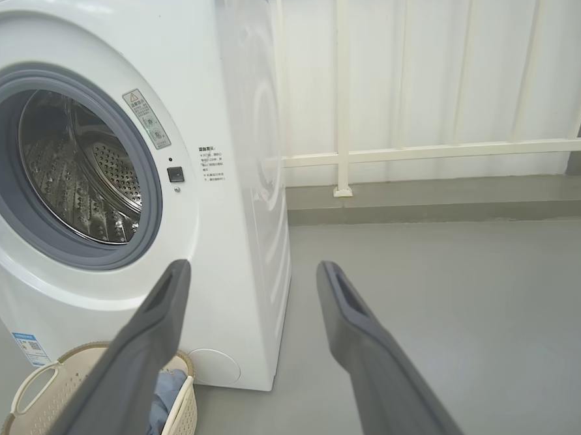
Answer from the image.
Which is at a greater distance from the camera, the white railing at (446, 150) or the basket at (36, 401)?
The white railing
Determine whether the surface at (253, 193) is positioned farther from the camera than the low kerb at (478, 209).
No
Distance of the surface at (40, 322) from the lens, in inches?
22.8 inches
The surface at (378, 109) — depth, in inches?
45.5 inches
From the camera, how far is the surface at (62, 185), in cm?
58.9 centimeters
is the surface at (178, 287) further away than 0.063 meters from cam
Yes
